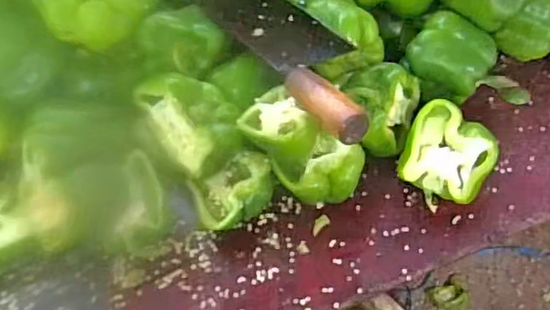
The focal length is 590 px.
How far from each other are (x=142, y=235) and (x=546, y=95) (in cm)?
46.0

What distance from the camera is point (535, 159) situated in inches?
23.66

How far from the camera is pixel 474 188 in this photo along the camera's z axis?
1.830 ft

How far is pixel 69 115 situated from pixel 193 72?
0.123 m

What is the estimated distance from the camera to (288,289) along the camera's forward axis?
1.807 feet

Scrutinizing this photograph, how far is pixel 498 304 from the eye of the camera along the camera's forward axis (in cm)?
82.7

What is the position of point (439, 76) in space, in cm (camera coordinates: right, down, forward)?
(17.2, -8.1, 59.6)

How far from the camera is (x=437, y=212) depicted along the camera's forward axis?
22.85 inches

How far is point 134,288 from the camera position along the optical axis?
571 mm

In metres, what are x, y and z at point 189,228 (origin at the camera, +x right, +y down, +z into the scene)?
(-0.079, 0.072, 0.599)

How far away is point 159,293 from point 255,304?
88 mm

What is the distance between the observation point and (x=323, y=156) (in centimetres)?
56.7

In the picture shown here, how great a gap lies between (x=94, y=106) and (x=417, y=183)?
32.8 centimetres

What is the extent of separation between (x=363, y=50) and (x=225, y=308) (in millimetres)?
288

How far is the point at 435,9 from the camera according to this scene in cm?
61.9

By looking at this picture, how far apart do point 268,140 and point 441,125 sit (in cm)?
17.6

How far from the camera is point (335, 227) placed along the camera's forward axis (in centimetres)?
58.0

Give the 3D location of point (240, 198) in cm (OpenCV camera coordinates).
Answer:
(-2.9, 4.2, 57.5)
